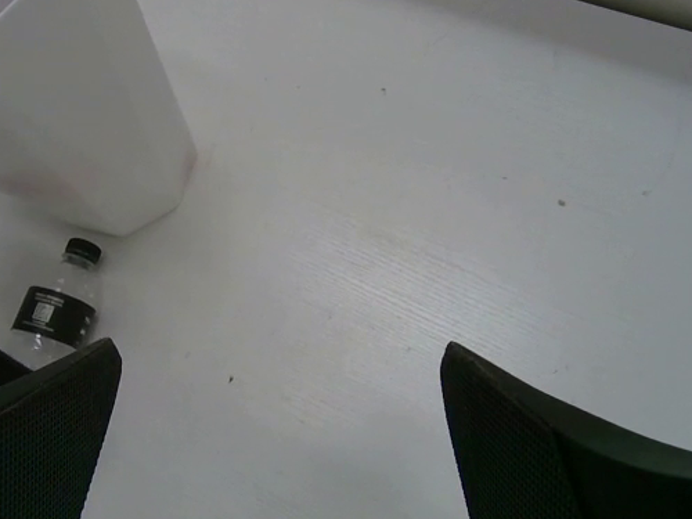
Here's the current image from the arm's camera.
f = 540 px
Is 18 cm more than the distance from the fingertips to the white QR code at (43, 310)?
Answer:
No
